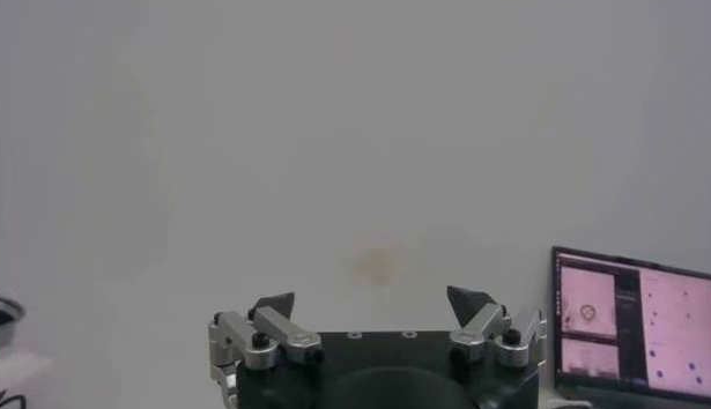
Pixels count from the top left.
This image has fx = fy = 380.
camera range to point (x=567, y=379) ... 64.2 centimetres.
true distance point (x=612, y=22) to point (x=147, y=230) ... 102.5 centimetres.
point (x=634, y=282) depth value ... 72.9 centimetres.
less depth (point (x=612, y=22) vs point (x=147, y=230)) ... Point (x=147, y=230).
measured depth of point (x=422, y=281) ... 69.1 centimetres.
